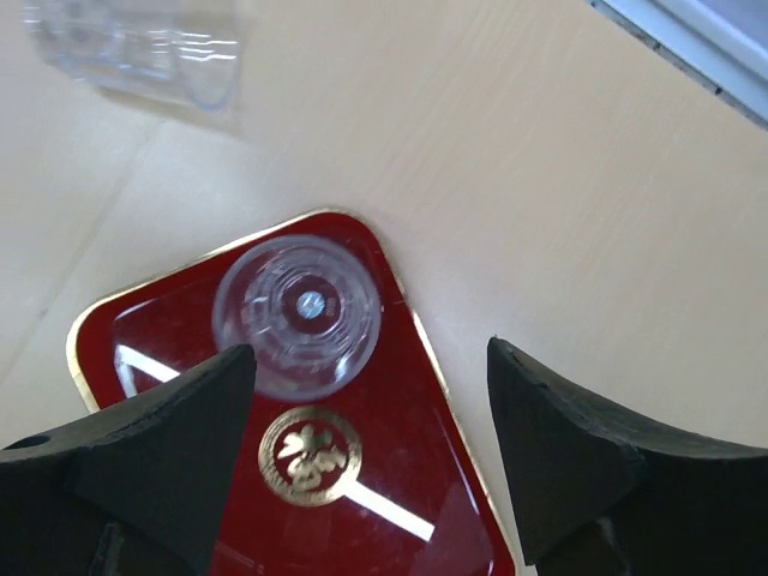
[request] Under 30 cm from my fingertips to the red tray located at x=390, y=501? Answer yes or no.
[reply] yes
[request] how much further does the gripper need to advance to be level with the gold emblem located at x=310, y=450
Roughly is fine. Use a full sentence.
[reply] The remaining forward travel before the fingers are even with the gold emblem located at x=310, y=450 is 2 cm.
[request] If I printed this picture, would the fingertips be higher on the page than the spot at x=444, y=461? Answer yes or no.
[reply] Yes.
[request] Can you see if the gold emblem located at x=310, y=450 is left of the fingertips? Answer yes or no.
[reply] yes
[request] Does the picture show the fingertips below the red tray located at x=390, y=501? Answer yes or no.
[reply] No.
